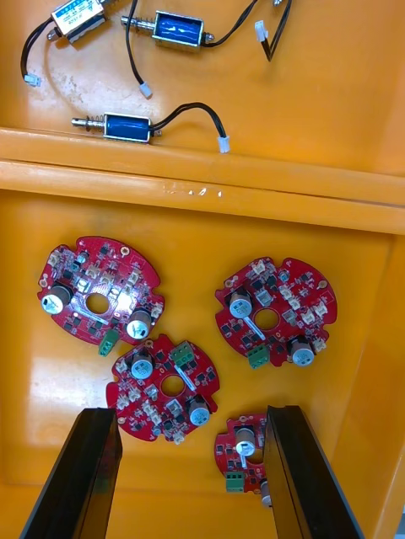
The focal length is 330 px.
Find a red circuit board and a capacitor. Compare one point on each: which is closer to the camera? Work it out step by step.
Red circuit board: at (130, 397), depth ≈ 25.8 cm
Capacitor: at (139, 324), depth ≈ 23.5 cm
Comparison: 23.5 < 25.8
Closer to the camera: capacitor
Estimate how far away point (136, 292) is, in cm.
24.3
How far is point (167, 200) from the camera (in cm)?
17.6
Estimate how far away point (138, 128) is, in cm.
21.4
